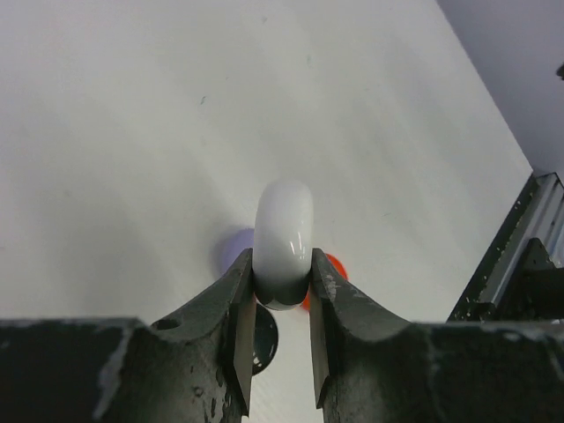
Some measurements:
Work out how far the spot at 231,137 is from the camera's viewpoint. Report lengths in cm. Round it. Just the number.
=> 28
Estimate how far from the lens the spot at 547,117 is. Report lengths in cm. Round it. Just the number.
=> 60
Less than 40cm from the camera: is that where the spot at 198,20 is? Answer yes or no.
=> yes
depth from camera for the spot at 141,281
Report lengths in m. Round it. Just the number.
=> 0.21
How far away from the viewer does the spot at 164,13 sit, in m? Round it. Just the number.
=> 0.28
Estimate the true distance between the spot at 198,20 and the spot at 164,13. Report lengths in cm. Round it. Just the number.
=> 3
